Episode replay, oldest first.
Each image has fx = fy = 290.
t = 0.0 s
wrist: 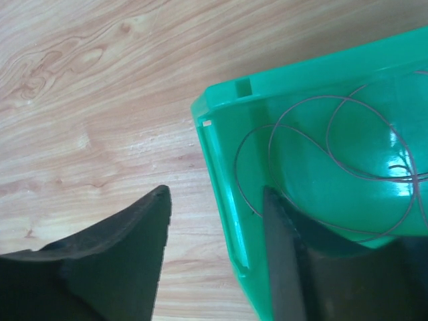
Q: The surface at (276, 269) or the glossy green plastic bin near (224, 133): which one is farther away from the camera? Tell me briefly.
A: The glossy green plastic bin near (224, 133) is the more distant one.
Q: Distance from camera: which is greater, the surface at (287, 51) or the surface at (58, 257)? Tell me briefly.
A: The farther one is the surface at (287, 51).
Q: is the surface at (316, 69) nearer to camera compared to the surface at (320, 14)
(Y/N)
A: Y.
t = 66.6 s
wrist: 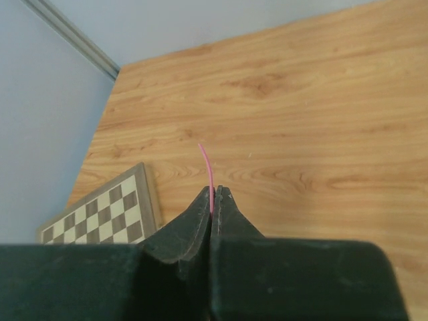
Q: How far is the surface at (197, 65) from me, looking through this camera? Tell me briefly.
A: 64.1 centimetres from the camera.
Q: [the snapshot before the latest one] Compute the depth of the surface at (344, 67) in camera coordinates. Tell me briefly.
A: Estimated at 9.8 centimetres.
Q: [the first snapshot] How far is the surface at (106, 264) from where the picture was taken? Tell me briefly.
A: 7.5 centimetres or so.
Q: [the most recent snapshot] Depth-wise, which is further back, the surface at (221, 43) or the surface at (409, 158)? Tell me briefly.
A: The surface at (221, 43) is farther.
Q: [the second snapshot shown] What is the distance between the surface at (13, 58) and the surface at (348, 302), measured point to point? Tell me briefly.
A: Straight line: 74.8 centimetres.
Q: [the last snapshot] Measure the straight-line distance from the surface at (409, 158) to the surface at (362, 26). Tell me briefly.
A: About 25.8 centimetres.
